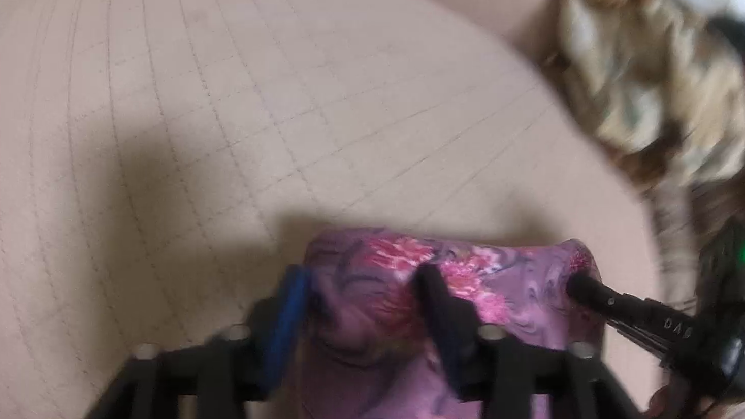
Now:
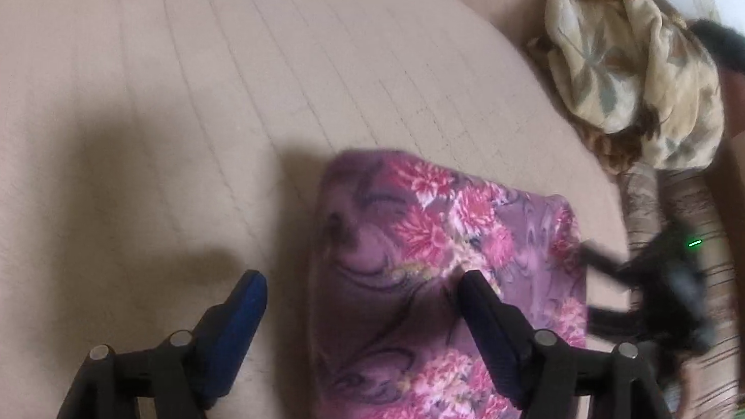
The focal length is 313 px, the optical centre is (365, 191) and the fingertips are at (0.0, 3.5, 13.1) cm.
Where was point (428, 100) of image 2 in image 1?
[432, 146]
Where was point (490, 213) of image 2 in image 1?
[475, 283]
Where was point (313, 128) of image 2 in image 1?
[302, 196]
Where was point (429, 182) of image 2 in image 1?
[409, 260]
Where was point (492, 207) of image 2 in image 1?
[478, 277]
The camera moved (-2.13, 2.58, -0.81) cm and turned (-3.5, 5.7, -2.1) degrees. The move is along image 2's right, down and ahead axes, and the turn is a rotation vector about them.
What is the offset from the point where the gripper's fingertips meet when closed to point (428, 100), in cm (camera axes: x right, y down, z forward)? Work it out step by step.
In image 1: (432, 146)
Lens distortion: too large to triangulate
Estimated depth ≈ 23.7 cm
Right of the camera ≈ 5.0 cm
Down from the camera ≈ -7.2 cm
From the fingertips = (right, down, depth) − fingertips = (5.0, -7.2, 23.7) − (0.0, 3.5, 13.1) = (5.0, -10.7, 10.6) cm
Would closing now pinch that exact spot? no
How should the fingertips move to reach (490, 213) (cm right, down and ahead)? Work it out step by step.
In image 1: (475, 283)
Lens distortion: too large to triangulate
Estimated depth ≈ 13.6 cm
Right of the camera ≈ 5.8 cm
Down from the camera ≈ 1.0 cm
From the fingertips = (right, down, depth) − fingertips = (5.8, 1.0, 13.6) − (0.0, 3.5, 13.1) = (5.8, -2.5, 0.5) cm
Would closing now pinch that exact spot? no
